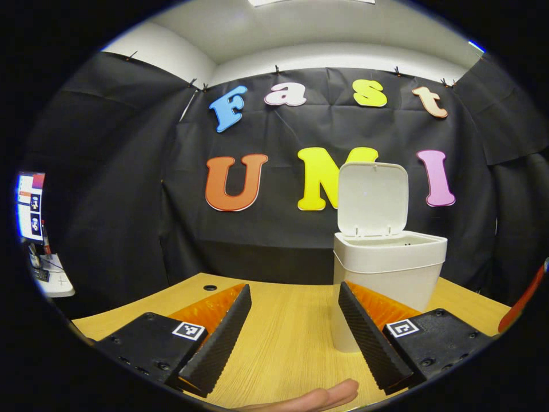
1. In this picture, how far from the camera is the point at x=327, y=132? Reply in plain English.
The camera sees the point at x=327, y=132 at a depth of 0.776 metres.
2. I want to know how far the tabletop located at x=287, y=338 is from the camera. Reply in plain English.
The distance between the lens and the tabletop located at x=287, y=338 is 0.319 metres.
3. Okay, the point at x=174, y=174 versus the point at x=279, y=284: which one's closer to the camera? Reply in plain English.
Of the point at x=174, y=174 and the point at x=279, y=284, the one in front from the camera's view is the point at x=279, y=284.
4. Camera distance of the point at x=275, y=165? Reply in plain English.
The camera is separated from the point at x=275, y=165 by 0.796 metres.
